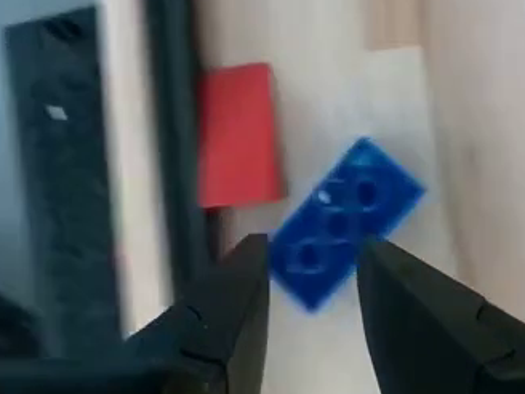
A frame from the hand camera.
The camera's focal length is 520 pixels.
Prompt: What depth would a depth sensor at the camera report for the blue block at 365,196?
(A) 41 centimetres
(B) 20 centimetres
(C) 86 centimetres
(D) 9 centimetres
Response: B

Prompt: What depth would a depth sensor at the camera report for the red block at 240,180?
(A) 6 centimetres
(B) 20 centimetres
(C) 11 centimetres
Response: B

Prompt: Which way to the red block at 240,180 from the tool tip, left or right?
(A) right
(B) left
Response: B

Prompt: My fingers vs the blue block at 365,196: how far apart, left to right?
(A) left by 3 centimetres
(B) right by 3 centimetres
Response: B

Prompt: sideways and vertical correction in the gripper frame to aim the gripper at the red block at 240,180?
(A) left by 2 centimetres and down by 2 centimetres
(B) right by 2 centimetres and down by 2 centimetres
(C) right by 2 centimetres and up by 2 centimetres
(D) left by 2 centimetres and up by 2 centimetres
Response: A

